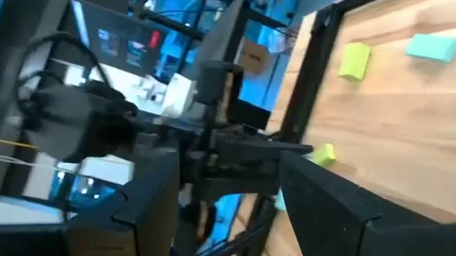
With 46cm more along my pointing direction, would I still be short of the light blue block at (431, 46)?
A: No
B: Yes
A: No

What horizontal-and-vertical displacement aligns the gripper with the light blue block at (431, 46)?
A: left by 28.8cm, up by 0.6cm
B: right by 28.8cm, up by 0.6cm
B: right by 28.8cm, up by 0.6cm

